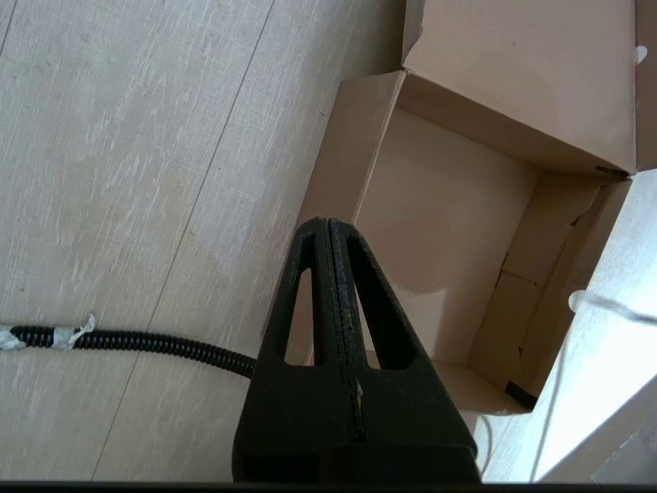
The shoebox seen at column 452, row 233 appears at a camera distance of 23 in.
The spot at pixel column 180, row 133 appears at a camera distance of 17 in.
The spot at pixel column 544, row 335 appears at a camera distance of 22 in.
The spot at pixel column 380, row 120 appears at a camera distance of 16 in.
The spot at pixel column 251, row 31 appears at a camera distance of 18 in.
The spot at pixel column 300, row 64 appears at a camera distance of 19 in.
